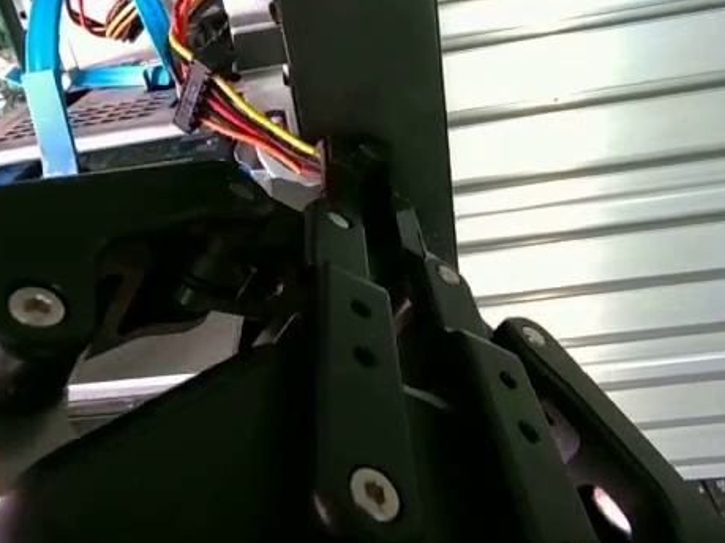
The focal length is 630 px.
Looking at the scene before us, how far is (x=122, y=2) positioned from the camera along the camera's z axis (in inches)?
10.30

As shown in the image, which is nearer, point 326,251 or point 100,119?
point 326,251

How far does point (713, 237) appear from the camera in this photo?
375 mm

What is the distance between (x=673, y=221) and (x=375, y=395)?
34.1cm

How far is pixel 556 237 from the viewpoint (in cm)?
37.3

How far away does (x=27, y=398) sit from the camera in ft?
0.219

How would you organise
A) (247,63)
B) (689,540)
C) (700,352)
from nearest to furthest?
1. (689,540)
2. (247,63)
3. (700,352)

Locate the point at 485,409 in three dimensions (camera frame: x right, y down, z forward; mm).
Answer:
(17, 19, 90)

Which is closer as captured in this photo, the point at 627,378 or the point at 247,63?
the point at 247,63

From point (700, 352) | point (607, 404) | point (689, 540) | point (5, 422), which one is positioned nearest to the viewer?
point (5, 422)

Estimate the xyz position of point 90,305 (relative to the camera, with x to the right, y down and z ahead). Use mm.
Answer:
(-33, 4, 72)

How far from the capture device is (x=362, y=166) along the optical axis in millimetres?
147

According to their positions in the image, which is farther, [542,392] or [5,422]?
[542,392]

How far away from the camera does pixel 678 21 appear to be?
30.8cm

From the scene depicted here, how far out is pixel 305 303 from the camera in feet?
0.320

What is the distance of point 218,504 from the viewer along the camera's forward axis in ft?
0.214

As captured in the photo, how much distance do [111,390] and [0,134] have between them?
9.6 centimetres

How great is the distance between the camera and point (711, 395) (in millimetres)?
442

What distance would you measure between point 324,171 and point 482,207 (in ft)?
0.764

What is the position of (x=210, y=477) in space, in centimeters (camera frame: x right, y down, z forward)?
(-1.6, 2.2, 6.7)

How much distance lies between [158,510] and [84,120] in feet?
0.566

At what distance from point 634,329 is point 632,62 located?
0.172 m

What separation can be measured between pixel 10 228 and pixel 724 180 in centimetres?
37.3
